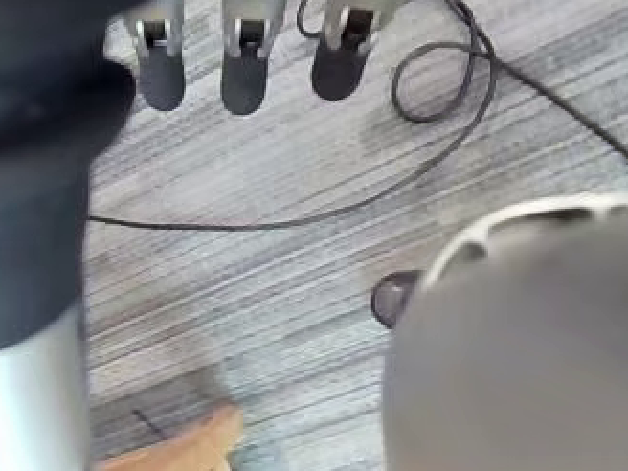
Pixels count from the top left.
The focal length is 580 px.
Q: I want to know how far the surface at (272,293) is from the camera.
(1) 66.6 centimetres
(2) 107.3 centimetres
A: (1) 66.6 centimetres
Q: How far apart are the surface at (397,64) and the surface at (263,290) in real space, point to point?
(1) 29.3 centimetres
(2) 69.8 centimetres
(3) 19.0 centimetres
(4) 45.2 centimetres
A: (1) 29.3 centimetres
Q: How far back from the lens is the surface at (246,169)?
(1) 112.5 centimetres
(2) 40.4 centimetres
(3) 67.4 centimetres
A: (3) 67.4 centimetres
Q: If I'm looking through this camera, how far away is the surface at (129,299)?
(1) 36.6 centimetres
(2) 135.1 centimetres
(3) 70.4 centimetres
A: (3) 70.4 centimetres
